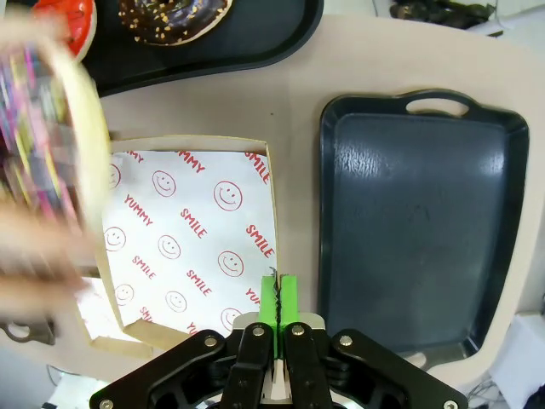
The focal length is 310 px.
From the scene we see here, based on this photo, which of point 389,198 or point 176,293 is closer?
point 176,293

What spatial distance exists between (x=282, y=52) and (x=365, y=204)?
0.200 meters

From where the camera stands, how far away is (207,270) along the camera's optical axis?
17.9 cm

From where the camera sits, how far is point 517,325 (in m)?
1.379

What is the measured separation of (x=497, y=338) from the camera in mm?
426

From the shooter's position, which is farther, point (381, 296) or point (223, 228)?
point (381, 296)

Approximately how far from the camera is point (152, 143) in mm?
161

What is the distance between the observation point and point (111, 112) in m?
0.344

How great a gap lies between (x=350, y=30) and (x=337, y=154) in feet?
0.489

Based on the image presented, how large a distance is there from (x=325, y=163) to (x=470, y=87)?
8.62 inches

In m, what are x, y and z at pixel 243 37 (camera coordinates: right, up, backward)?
(-0.034, 0.198, -0.312)

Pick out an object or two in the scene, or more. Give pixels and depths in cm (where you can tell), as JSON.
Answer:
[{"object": "paper-lined box", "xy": [188, 247], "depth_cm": 17.6}, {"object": "blurred sprinkled donut", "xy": [51, 128]}]

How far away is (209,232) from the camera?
168mm

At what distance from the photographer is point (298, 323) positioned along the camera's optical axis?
0.108 meters

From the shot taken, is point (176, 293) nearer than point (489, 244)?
Yes

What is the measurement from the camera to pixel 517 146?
314mm

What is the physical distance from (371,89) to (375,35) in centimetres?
6.8

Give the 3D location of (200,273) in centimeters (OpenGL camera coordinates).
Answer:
(-4.4, -3.7, -18.1)
